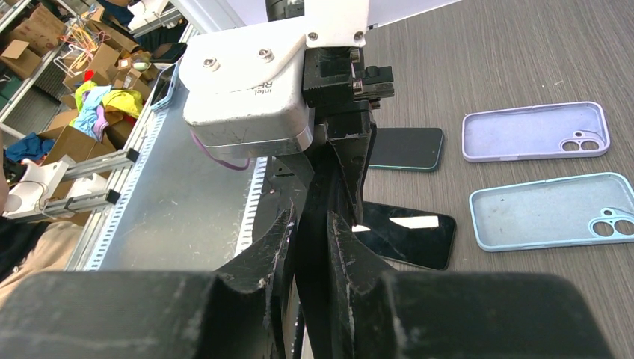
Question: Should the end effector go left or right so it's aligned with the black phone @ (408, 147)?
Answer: right

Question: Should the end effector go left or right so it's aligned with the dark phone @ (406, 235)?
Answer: right

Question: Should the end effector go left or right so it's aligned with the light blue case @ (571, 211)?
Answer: right

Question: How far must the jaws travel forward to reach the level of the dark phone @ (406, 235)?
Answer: 12.3 centimeters

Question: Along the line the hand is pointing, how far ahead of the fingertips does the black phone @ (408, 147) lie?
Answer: 25.2 centimeters

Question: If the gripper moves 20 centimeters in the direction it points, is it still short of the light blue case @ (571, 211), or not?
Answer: no

